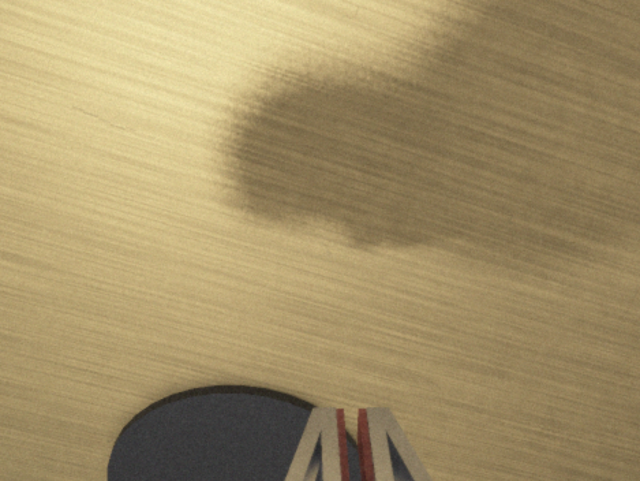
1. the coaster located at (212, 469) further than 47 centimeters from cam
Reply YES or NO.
NO.
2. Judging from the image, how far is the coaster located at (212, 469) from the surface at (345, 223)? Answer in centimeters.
That's roughly 11.1 centimeters.
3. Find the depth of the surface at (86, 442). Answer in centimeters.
It's roughly 24.2 centimeters from the lens.
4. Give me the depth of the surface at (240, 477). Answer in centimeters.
The depth is 24.6 centimeters.
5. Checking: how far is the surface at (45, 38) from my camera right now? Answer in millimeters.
Depth: 168 millimeters.
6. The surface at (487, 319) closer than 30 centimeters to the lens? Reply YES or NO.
YES.
